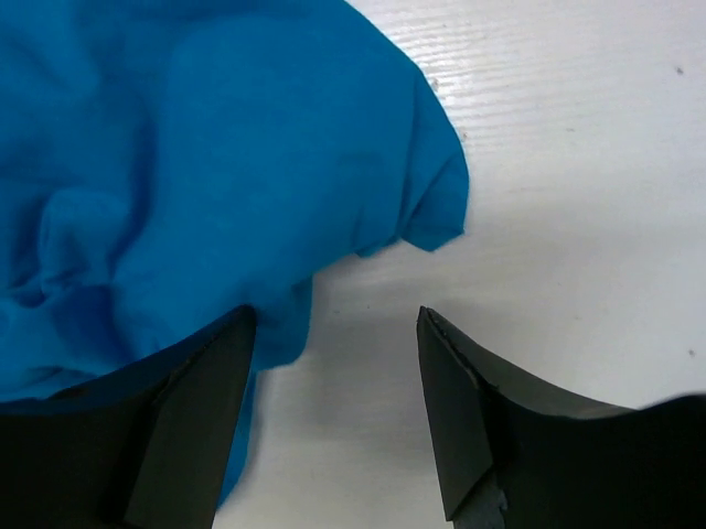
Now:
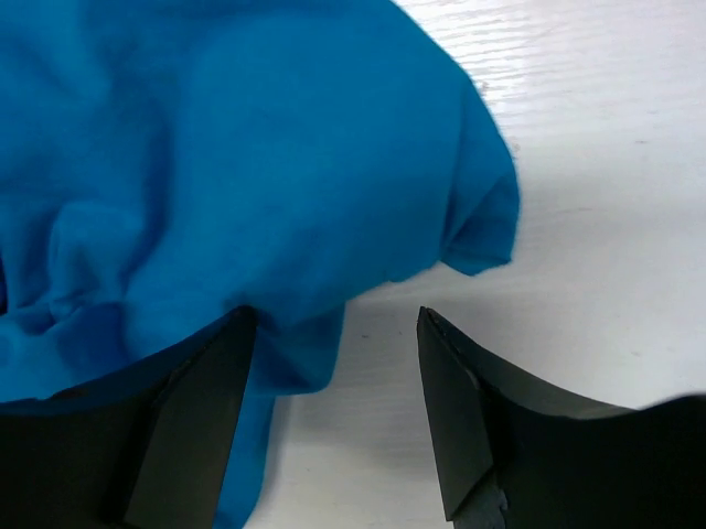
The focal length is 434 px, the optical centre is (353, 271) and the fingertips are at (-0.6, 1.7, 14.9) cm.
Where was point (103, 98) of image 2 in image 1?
[92, 92]
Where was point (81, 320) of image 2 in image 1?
[71, 297]
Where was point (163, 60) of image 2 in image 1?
[147, 57]
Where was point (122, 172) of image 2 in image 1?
[109, 160]
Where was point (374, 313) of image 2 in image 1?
[344, 289]
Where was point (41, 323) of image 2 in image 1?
[33, 299]
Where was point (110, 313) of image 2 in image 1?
[99, 294]
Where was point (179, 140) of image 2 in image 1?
[161, 131]
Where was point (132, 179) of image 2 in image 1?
[119, 167]
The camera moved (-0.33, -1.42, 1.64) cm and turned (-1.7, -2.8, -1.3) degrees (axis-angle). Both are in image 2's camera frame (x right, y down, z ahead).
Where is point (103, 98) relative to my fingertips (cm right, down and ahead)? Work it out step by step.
Same point in image 1: (92, 92)
Lens distortion: small
Corrected for the turn = (92, 92) rotated by (1.7, 2.8, 1.3) degrees = (121, 76)
Shift in y = 76 - 98 = -22 px
Pixels from centre = 76 - 271 = -195 px
Depth = (focal length * move down - pixels from centre * move ahead) / shift = (434 * (-1.42) - (-195) * 1.64) / (-22) = (-616.28 - (-319.8)) / (-22) = -296.48 / (-22) = 13.5 cm
Right of the camera ~ -7.9 cm
Down from the camera ~ -5.5 cm
Offset = (right, down, depth) - fingertips = (-7.9, -5.5, 13.5) - (-0.6, 1.7, 14.9) = (-7.3, -7.2, -1.4) cm
Between the fingers? no
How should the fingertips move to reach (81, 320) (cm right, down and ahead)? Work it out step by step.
Same point in image 1: (71, 297)
Lens distortion: small
Corrected for the turn = (71, 297) rotated by (1.7, 2.8, 1.3) degrees = (100, 278)
Shift in y = 278 - 320 = -42 px
Pixels from centre = 278 - 271 = 7 px
Depth = (focal length * move down - pixels from centre * move ahead) / shift = (434 * (-1.42) - 7 * 1.64) / (-42) = (-616.28 - 11.48) / (-42) = -627.76 / (-42) = 14.9 cm
Right of the camera = (x - centre x) * depth / focal length = (81 - 353) * 14.9 / 434 = -9.3 cm
Down from the camera = (y - centre y) * depth / focal length = (320 - 271) * 14.9 / 434 = 1.7 cm
Offset = (right, down, depth) - fingertips = (-9.3, 1.7, 14.9) - (-0.6, 1.7, 14.9) = (-8.7, 0.0, 0.0) cm
Between the fingers? no
